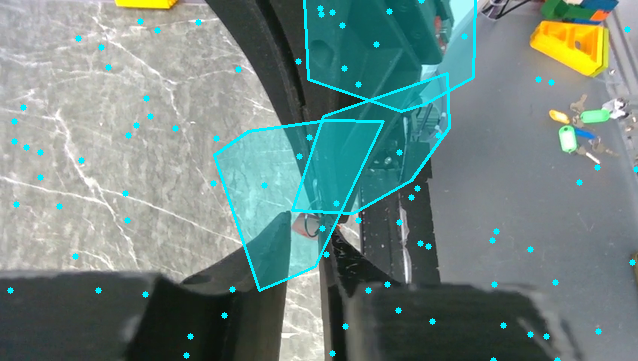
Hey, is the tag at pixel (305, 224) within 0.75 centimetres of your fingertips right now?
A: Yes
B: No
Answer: B: No
